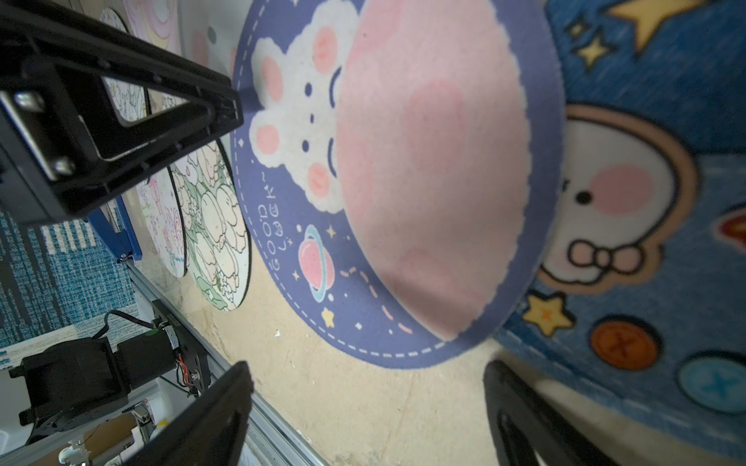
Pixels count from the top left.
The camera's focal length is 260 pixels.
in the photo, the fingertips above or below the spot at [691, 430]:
above
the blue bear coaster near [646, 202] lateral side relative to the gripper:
right
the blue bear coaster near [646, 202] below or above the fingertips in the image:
above
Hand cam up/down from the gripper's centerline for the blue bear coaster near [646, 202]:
up
